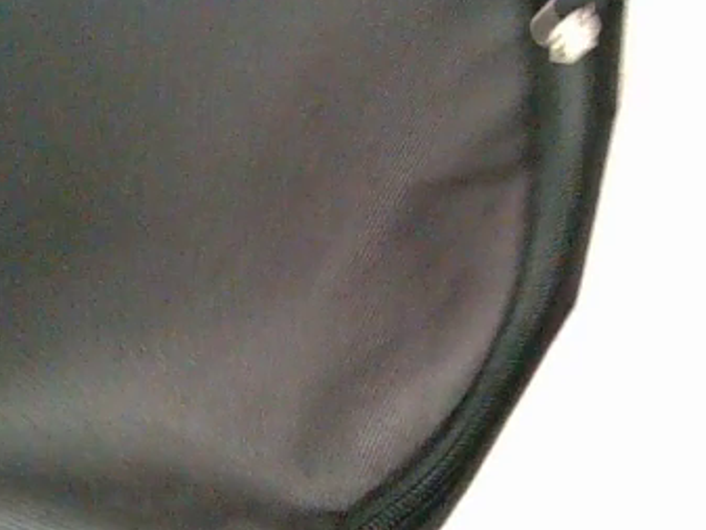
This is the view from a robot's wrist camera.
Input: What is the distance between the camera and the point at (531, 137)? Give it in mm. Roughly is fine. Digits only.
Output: 242
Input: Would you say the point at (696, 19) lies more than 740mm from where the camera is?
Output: no
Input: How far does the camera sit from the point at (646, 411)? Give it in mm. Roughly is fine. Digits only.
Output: 356
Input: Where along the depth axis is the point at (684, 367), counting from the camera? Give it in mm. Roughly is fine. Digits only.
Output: 367
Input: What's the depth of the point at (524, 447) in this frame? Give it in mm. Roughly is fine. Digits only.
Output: 328
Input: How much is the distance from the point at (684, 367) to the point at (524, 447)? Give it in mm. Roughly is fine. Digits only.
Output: 93
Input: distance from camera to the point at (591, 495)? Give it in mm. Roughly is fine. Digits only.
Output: 340
